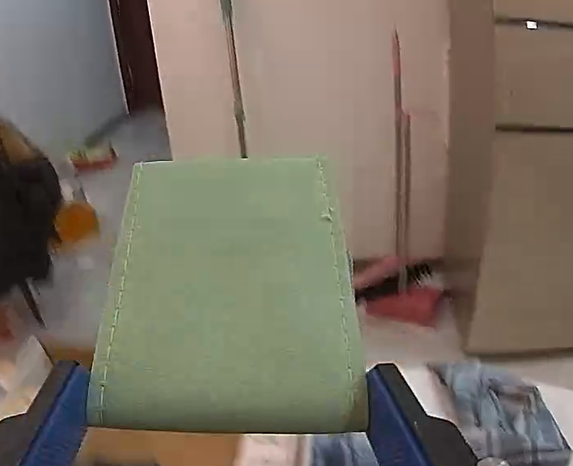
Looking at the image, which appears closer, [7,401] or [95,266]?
[7,401]

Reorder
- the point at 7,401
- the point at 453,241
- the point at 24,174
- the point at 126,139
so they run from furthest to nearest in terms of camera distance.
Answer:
the point at 126,139, the point at 453,241, the point at 24,174, the point at 7,401

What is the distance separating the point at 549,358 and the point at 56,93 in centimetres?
322.0

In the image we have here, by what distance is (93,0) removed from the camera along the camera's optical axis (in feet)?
11.601

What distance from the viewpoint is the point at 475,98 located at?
1203mm

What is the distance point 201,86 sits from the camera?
155.4cm

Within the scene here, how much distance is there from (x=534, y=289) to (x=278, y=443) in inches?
46.14

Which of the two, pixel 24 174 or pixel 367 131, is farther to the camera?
pixel 367 131

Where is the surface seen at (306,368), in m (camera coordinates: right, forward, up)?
(0.005, 0.122, -0.034)

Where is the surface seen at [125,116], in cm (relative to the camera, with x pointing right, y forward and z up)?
(-141.5, 419.6, 105.4)

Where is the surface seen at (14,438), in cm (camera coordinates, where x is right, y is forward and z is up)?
(-5.0, 7.8, -3.9)

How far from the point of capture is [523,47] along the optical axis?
3.195ft

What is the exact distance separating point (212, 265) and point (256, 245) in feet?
0.048

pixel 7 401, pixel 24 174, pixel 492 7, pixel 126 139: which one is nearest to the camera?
pixel 7 401

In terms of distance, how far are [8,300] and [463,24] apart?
179.7 cm

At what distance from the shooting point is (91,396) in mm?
113

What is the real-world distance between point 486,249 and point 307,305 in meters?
1.205

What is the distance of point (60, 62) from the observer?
121.64 inches

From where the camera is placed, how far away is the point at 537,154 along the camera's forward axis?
108.5cm

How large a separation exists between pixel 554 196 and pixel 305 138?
0.810 meters

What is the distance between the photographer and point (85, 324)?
1667 mm

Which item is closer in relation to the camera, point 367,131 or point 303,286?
point 303,286

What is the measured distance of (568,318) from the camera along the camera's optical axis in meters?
1.302
